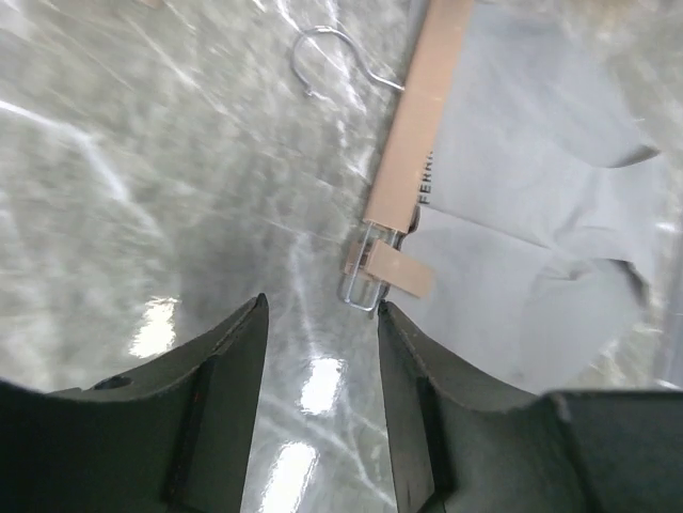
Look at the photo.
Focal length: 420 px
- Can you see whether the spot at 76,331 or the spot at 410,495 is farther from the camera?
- Probably the spot at 76,331.
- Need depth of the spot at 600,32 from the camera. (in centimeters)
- It's 35.1 centimeters away.
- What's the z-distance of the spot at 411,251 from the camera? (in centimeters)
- Its depth is about 27.6 centimeters.
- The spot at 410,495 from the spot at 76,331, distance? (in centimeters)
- About 20.4 centimeters, straight-line.
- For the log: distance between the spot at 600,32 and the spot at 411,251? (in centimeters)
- Estimated: 26.7 centimeters.
